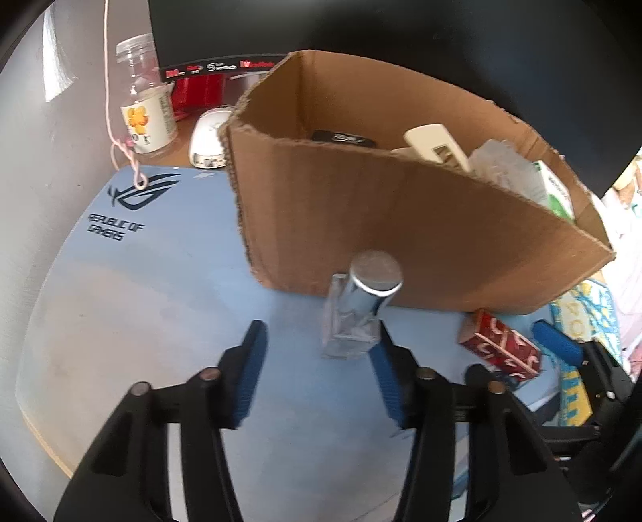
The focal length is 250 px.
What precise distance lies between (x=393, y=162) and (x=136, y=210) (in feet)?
0.721

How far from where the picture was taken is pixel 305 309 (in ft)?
0.487

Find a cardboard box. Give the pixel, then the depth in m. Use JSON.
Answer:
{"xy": [401, 233], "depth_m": 0.087}

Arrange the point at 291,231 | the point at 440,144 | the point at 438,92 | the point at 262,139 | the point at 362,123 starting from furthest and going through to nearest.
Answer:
the point at 362,123
the point at 438,92
the point at 440,144
the point at 291,231
the point at 262,139

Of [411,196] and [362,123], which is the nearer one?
[411,196]

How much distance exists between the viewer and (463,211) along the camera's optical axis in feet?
0.235

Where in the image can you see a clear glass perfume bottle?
(353, 321)

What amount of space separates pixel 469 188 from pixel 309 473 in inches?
5.82

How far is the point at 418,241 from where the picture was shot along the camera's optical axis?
0.294 ft

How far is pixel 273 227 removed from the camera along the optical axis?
95mm

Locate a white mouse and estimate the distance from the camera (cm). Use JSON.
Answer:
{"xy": [207, 139], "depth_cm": 20.2}

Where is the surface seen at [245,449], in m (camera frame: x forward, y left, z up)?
(0.101, 0.039, -0.099)

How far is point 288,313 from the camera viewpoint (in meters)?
0.146

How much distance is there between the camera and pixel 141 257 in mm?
154

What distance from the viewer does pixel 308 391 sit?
0.403 feet

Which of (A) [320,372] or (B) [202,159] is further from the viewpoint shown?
(B) [202,159]

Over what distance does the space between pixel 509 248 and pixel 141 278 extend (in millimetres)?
220

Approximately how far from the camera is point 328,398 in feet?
0.398

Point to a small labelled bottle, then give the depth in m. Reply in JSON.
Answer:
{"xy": [147, 113], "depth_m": 0.167}

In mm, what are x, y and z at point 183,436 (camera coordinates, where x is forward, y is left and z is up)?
(47, 36, -46)
